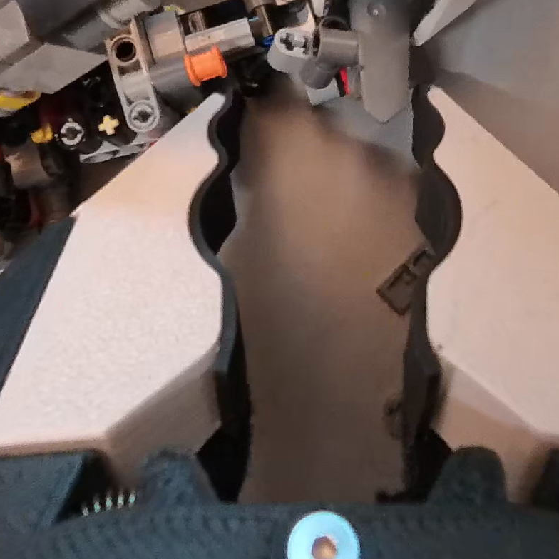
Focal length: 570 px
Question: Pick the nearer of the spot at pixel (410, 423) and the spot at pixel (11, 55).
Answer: the spot at pixel (11, 55)

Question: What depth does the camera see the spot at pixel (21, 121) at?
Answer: about 12.7 cm

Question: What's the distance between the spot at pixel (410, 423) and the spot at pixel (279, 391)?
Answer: about 3.2 cm

